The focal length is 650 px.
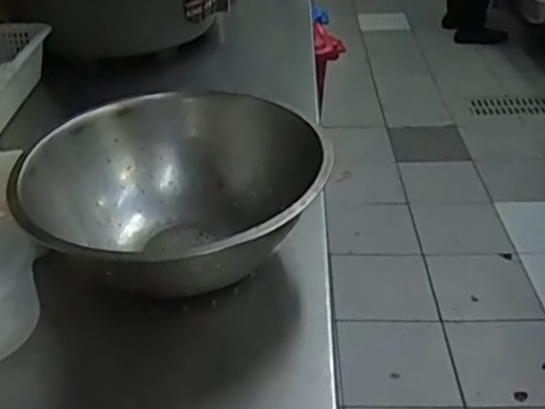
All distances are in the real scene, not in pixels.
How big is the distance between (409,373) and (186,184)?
3.591 ft

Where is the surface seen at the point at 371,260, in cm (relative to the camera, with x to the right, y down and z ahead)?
(31.7, 17.8, 205.8)

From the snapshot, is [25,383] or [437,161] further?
[437,161]

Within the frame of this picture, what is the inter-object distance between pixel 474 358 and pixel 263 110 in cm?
124.8

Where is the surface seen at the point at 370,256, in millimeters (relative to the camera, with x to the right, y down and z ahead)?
(313, 168, 2071)

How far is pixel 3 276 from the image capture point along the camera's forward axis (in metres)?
0.61

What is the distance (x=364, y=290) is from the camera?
1910 millimetres

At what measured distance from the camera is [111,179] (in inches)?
30.82

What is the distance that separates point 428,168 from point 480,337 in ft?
2.97

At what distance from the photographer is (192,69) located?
4.499 feet

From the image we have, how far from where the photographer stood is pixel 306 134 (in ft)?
2.41

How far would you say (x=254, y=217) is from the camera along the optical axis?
772mm

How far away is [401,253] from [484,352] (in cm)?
44.7

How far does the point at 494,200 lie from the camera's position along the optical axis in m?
2.37

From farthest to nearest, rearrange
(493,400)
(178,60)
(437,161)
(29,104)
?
1. (437,161)
2. (493,400)
3. (178,60)
4. (29,104)

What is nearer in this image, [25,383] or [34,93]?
[25,383]

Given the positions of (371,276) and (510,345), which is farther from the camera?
(371,276)

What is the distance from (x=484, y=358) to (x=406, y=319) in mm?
232

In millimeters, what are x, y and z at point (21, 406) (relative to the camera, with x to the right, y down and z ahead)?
(-273, 219, 703)

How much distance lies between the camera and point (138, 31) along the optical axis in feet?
4.18

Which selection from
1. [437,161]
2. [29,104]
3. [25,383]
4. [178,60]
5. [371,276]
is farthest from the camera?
[437,161]

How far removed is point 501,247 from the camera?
2.10 m

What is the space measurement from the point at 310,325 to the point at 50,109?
769 mm
